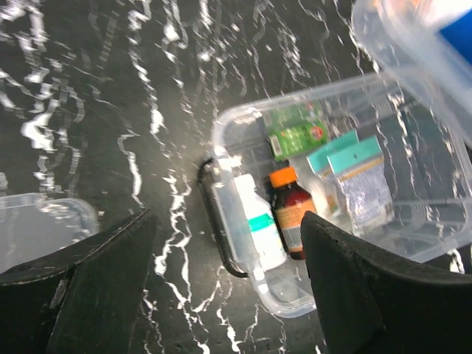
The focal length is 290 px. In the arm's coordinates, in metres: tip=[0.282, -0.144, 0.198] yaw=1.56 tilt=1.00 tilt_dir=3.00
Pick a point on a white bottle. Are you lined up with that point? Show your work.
White bottle: pixel (269, 247)
Spot straight below the gripper: (198, 214)
Gap right in the picture ≈ 0.069 m
Gap up in the picture ≈ -0.033 m
Picture right, in the arm's axes = (cos(yaw), sin(yaw)) = (cos(1.56), sin(1.56)) = (0.011, 1.000)
Picture up, in the arm's axes = (-sin(yaw), cos(yaw)) = (-1.000, 0.011)
Move = gap right × picture right + gap up × picture up = 0.069 × (0.011, 1.000) + (-0.033) × (-1.000, 0.011) = (0.034, 0.069) m
New position = tip + move = (0.282, -0.144) + (0.034, 0.069) = (0.316, -0.075) m
Distance to move = √(0.034² + 0.069²) = 0.077 m
Lined up (within 0.02 m)? 0.077 ≥ 0.02, so no
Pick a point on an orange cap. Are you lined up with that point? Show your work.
Orange cap: pixel (285, 176)
Spot straight below the gripper: (198, 214)
Gap right in the picture ≈ 0.091 m
Gap up in the picture ≈ 0.040 m
Picture right, in the arm's axes = (cos(yaw), sin(yaw)) = (cos(1.56), sin(1.56)) = (0.011, 1.000)
Picture up, in the arm's axes = (-sin(yaw), cos(yaw)) = (-1.000, 0.011)
Move = gap right × picture right + gap up × picture up = 0.091 × (0.011, 1.000) + 0.040 × (-1.000, 0.011) = (-0.039, 0.091) m
New position = tip + move = (0.282, -0.144) + (-0.039, 0.091) = (0.243, -0.053) m
Distance to move = √((-0.039)² + 0.091²) = 0.099 m
Lined up (within 0.02 m)? 0.099 ≥ 0.02, so no
